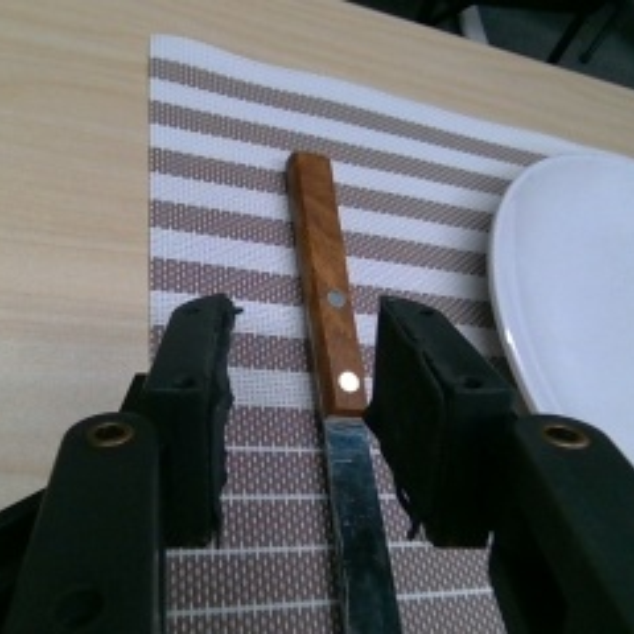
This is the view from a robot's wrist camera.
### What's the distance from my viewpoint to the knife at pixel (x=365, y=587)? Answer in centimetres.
approximately 13.8 centimeters

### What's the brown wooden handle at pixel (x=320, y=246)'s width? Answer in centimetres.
approximately 1.3 centimeters

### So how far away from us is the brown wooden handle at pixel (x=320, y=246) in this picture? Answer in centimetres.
approximately 18.3 centimeters

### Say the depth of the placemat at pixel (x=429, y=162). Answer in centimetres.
approximately 24.1 centimeters

